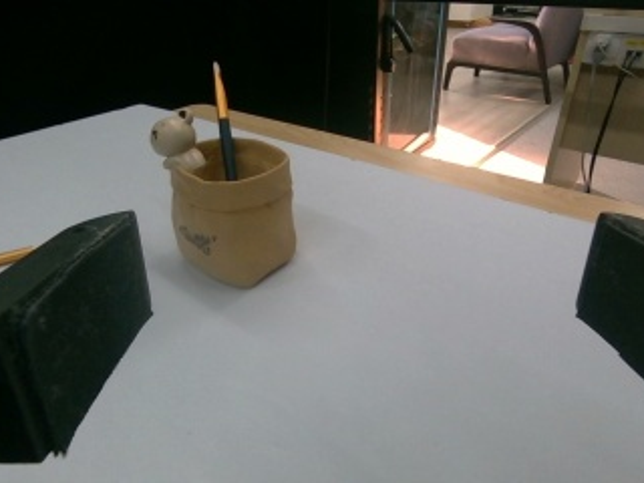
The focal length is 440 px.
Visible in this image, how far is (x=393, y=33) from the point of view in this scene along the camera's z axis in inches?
61.33

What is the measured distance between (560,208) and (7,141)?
63.8 cm

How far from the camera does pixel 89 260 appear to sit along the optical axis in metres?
0.074

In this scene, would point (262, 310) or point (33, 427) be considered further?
point (262, 310)

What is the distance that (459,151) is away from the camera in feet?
7.640

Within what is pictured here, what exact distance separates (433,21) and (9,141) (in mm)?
1723

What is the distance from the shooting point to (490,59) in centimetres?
315.5

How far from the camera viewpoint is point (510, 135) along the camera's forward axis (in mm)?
2495

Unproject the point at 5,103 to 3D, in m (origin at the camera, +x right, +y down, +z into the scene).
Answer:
(-0.571, -0.249, 0.806)

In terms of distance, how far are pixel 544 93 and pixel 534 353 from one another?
352.6 centimetres

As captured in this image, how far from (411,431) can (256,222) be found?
14.3cm

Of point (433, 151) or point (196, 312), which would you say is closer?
point (196, 312)

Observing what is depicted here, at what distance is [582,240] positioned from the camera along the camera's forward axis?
1.053 feet

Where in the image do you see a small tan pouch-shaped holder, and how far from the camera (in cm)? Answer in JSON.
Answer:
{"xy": [234, 212], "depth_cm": 25.6}

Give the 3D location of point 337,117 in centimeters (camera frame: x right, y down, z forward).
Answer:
(5.7, -45.1, 159.2)

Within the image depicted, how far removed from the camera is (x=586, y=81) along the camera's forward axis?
1.276 m

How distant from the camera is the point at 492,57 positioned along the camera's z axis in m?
3.144
